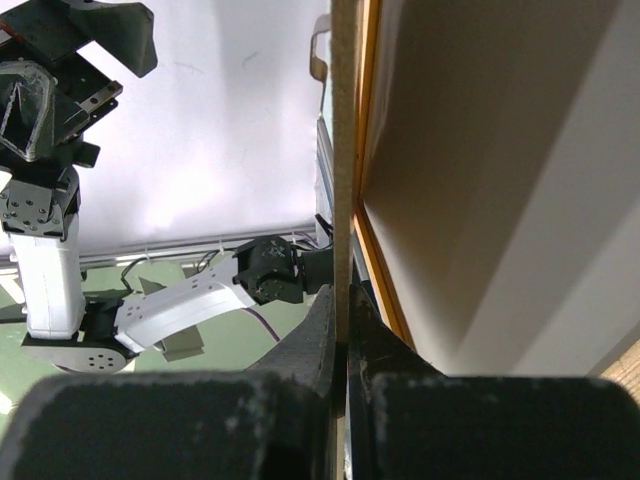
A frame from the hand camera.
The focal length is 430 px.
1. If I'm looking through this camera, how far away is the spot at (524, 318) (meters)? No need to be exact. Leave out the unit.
0.19
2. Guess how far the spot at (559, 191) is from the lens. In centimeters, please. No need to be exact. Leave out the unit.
16
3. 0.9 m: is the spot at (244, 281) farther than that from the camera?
no
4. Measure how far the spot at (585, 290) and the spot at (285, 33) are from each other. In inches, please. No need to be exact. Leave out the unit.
25
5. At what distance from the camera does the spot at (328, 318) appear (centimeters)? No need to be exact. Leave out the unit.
11
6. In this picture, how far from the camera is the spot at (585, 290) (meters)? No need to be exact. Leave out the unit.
0.15
